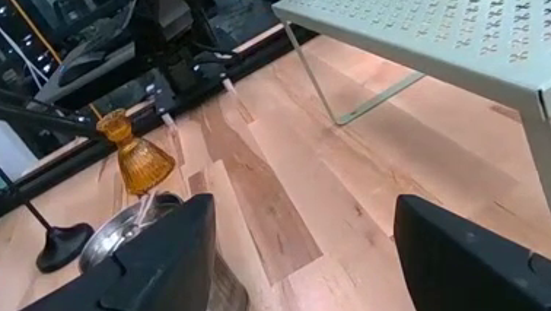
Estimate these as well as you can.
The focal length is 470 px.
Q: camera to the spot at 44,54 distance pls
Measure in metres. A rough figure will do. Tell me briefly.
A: The camera is separated from the spot at 44,54 by 3.34 metres.
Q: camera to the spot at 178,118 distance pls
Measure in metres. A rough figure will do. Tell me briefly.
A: The camera is separated from the spot at 178,118 by 0.74 metres.
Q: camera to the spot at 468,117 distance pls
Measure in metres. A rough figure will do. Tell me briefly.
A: The camera is separated from the spot at 468,117 by 0.41 metres.
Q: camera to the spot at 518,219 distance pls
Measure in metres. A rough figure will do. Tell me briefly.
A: The camera is separated from the spot at 518,219 by 0.30 metres.
